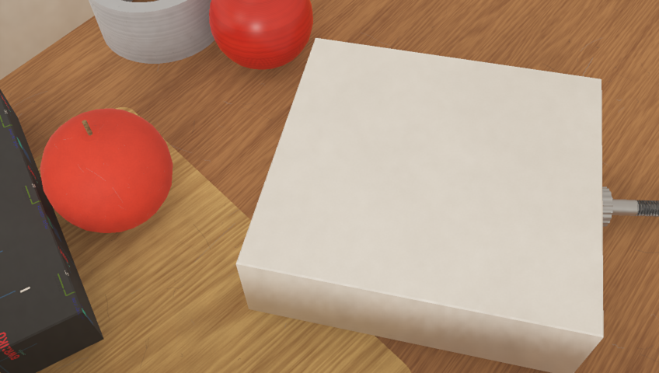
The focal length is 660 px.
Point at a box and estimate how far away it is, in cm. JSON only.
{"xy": [436, 206], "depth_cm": 34.4}
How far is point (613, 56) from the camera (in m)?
0.48
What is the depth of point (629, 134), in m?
0.44
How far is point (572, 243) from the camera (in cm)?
33.0
